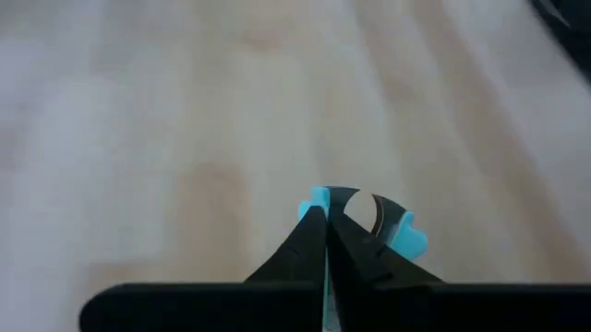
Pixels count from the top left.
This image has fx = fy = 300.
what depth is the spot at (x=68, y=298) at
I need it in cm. 14.0cm
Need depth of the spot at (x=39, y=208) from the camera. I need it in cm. 15.9cm
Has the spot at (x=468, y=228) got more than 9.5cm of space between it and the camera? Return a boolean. True
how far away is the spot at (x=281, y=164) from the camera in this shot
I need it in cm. 17.2cm
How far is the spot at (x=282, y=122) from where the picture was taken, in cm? 18.4cm
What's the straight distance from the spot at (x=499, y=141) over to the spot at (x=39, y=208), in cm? 26.4cm
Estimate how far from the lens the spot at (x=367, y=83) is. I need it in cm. 19.8cm
